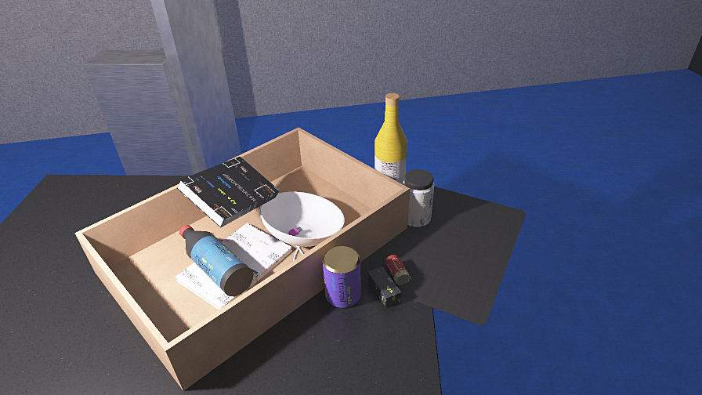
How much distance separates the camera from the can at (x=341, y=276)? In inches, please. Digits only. 36.3
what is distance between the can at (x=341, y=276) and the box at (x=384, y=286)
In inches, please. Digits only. 4.4
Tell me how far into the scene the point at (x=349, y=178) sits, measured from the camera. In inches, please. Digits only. 48.7
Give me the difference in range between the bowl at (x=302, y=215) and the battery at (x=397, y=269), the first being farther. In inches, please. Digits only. 6.6
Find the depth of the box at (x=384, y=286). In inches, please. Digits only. 38.9
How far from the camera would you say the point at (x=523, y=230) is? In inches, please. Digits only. 96.3
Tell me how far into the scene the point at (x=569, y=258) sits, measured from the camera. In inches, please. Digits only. 89.9
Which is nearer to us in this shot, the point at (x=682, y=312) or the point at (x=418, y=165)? point at (x=682, y=312)
